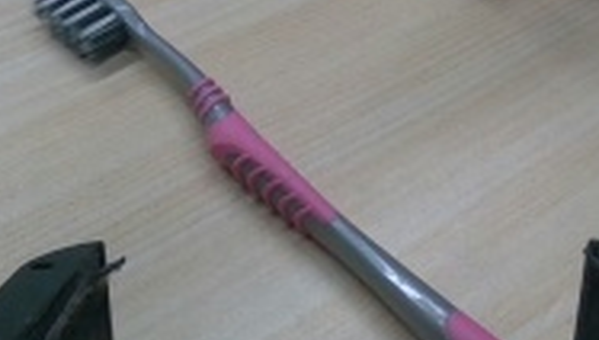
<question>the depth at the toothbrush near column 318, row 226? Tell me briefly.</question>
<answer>Roughly 15.0 centimetres.</answer>
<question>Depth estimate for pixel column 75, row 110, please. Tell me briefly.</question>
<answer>Close to 17.2 centimetres.</answer>
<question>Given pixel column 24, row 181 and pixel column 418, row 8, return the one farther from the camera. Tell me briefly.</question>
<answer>The more distant is pixel column 418, row 8.</answer>
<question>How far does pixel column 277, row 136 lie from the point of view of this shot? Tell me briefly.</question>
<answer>Maybe 17.3 centimetres.</answer>
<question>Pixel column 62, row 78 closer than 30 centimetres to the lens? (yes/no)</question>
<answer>Yes.</answer>
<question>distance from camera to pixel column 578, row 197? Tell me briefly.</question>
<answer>Its depth is about 16.9 centimetres.</answer>
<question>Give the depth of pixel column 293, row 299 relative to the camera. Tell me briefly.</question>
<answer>It's roughly 14.3 centimetres from the lens.</answer>
